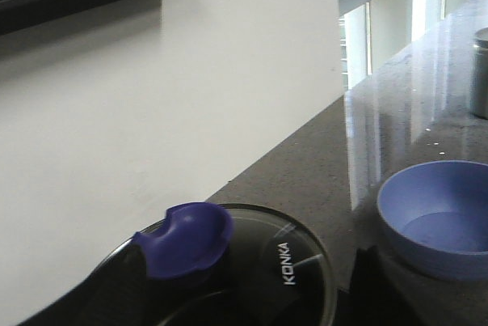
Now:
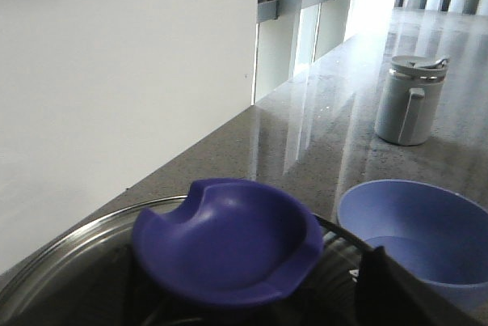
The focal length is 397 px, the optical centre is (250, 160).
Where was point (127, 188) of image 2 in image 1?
[229, 181]
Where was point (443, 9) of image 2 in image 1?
out of view
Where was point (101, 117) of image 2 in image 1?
[201, 130]
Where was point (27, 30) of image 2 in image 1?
[142, 82]
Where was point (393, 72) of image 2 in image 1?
[476, 47]
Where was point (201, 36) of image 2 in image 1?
[280, 48]
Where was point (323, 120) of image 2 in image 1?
[413, 100]
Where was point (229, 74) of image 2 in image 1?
[313, 73]
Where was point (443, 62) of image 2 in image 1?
out of view
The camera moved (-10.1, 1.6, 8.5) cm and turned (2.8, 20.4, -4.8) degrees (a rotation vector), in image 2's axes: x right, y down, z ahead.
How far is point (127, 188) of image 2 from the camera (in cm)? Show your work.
In image 1: (229, 181)
Lens distortion: small
Corrected for the turn = (229, 181) rotated by (-2.8, -20.4, 4.8) degrees = (75, 195)
Parallax in x = 75 - 127 = -52 px
Pixels from centre = 75 - 250 = -175 px
Depth = (focal length * move right - pixels from centre * move ahead) / parallax = (397 * (-10.1) - (-175) * 8.5) / (-52) = (-4009.7 - (-1487.5)) / (-52) = -2522.2 / (-52) = 48.5 cm
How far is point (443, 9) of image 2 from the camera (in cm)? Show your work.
In image 1: out of view, so can't triangulate
Depth by eye: about 209.5 cm
